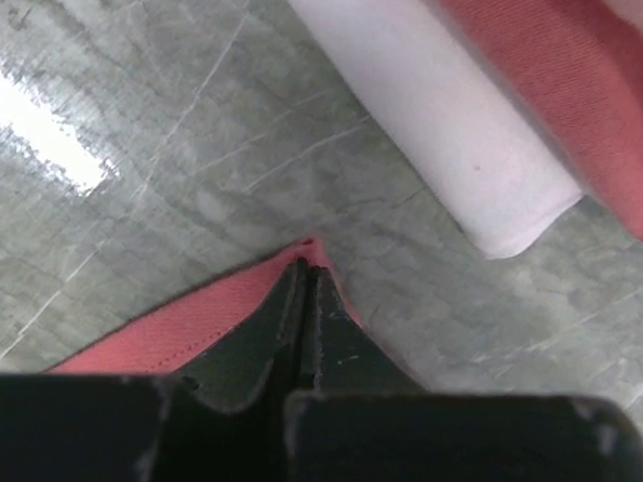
- Does pixel column 501, row 146 lie farther from the camera than pixel column 560, row 42? Write 1 for yes and 0 for no.
- 1
- Does pixel column 120, row 407 lie farther from the camera than pixel column 471, row 215? Write 1 for yes and 0 for no.
- 0
- Does pixel column 305, row 67 lie farther from the camera than pixel column 507, row 295? Write 1 for yes and 0 for no.
- 0
- Work out how far pixel column 236, row 243 is from the camera's viewpoint. [centimeters]
- 15.6 centimetres.
